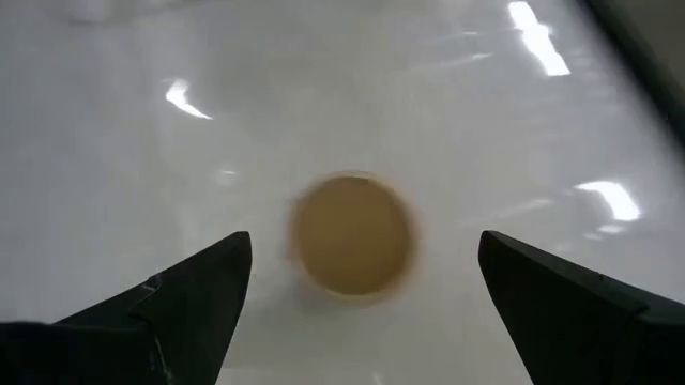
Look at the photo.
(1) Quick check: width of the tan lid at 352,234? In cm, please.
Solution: about 5.5 centimeters
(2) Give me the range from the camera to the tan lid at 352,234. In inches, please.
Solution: about 6.0 inches
